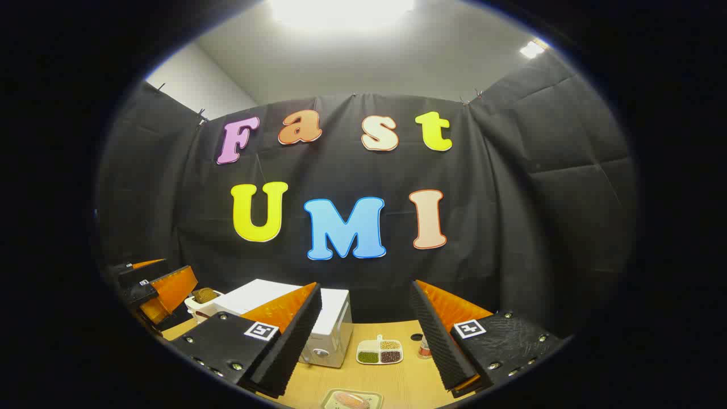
Q1. I want to know how far the point at (493, 122) is from the camera. In metres, please.
A1. 0.611 meters

Q2. What distance is the point at (316, 141) from the camera at? In metres, please.
A2. 0.797 meters

Q3. Quick one: depth of the point at (241, 122)? In metres, please.
A3. 0.756 meters

Q4. Find the distance between the point at (382, 115) and the camera. In metres, please.
A4. 0.841 meters

Q5. I want to know how far the point at (469, 128) is from the camera. In metres, please.
A5. 0.777 meters

Q6. Find the distance between the point at (338, 199) and the camera. In metres, please.
A6. 0.781 meters

Q7. Tell me how far into the scene the point at (331, 236) sits, measured from the camera. In metres, please.
A7. 0.764 meters

Q8. I want to know how far the point at (316, 141) is from the point at (469, 128). In metres, please.
A8. 0.811 meters

